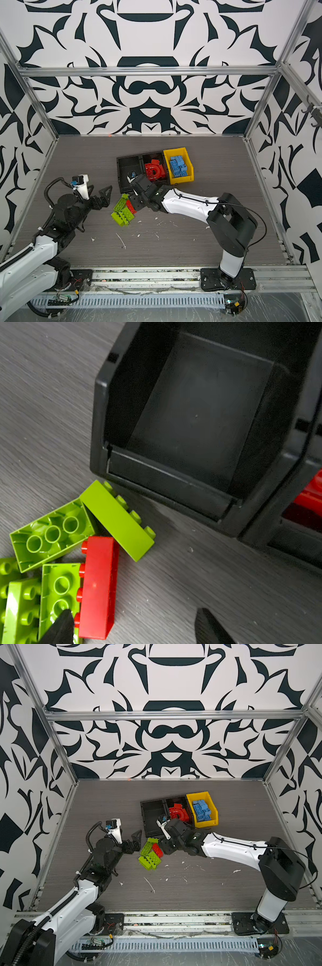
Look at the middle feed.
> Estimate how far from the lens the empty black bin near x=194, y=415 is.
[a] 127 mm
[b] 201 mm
[b] 201 mm
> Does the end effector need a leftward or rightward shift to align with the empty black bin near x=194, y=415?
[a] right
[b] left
[a] right
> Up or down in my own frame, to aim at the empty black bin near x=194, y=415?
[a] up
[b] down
[a] up
